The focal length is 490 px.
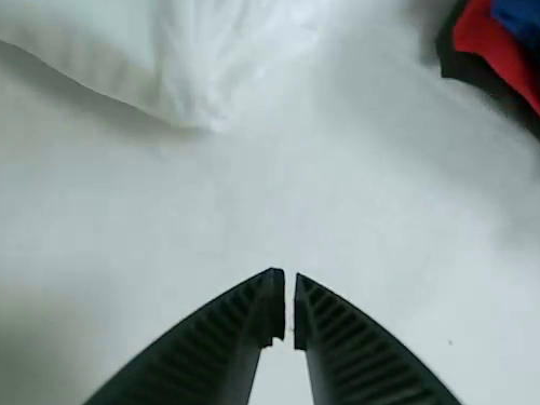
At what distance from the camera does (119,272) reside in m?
0.189

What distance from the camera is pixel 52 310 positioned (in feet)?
0.615

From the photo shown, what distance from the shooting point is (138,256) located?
189 mm

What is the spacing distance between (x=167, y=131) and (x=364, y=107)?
77 mm

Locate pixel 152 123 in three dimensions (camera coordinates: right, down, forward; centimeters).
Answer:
(-4.3, -2.9, 18.7)

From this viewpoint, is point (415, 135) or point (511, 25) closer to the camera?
point (511, 25)

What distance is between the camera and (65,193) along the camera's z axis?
186 millimetres

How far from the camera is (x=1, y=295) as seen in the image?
18.5 centimetres

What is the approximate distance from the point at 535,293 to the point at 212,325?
0.164 m

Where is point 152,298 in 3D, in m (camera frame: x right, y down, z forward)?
(-0.045, 0.037, 0.191)

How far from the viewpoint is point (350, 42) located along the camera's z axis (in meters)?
0.191

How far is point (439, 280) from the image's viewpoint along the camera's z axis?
202 mm

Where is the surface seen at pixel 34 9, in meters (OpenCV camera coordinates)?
(-0.082, -0.067, 0.180)

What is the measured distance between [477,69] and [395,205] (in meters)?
0.060

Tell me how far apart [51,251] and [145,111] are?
62 millimetres

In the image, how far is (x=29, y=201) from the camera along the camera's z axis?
0.185 m

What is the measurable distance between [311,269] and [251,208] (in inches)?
1.37

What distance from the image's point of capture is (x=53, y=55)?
0.182 m

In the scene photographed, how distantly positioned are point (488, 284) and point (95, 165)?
0.548ft

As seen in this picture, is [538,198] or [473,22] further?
[538,198]
